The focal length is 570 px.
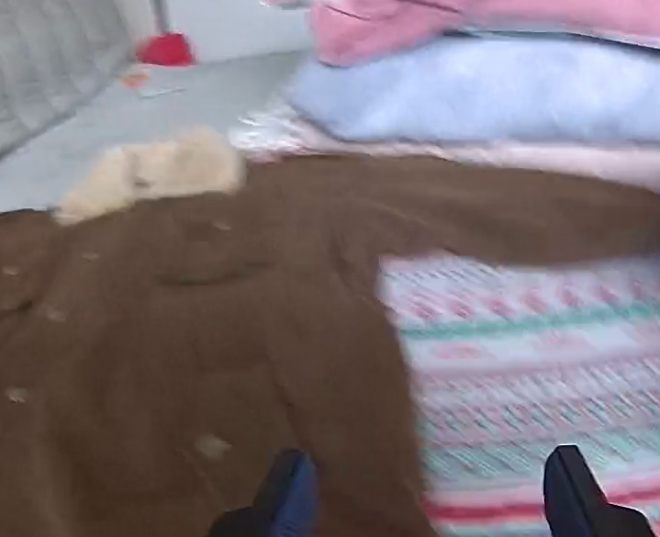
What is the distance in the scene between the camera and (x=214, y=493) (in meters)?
0.301

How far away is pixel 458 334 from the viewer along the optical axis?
42.9 centimetres

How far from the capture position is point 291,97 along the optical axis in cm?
78.8

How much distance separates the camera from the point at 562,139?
63.7cm

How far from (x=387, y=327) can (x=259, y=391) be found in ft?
0.348

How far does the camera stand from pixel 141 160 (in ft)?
2.710

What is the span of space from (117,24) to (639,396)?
6.419 ft

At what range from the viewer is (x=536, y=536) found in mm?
267

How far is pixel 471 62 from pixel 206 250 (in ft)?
1.297

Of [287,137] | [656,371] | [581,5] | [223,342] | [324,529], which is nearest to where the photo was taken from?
[324,529]

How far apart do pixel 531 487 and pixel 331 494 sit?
0.116 metres

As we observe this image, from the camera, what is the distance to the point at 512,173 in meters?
0.596

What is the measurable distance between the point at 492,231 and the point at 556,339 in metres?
0.142

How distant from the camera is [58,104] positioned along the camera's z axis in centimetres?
133.9

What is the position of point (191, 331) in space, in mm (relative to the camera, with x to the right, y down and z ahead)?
(-116, 50, 457)

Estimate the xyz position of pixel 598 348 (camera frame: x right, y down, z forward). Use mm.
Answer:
(199, 59, 385)

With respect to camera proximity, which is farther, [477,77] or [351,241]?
[477,77]

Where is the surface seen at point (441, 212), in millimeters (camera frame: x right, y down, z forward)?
(108, -55, 542)

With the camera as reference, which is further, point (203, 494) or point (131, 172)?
point (131, 172)

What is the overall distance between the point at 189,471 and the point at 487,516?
17.7cm

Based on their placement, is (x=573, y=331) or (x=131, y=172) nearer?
(x=573, y=331)

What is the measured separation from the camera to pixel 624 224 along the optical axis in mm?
482

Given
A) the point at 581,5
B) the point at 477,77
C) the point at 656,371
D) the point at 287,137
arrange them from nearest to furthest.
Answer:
1. the point at 656,371
2. the point at 581,5
3. the point at 477,77
4. the point at 287,137
